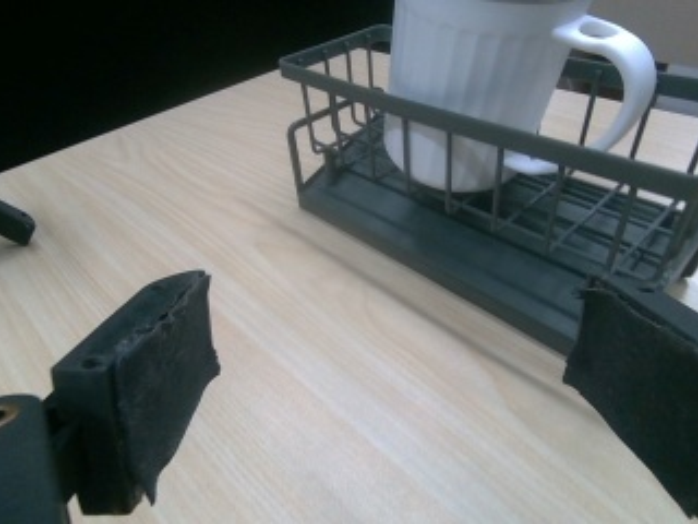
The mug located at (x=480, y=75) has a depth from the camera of 20.0 centimeters.
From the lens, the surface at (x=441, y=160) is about 24.0 centimeters away.
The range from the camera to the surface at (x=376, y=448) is 20.2 centimeters.
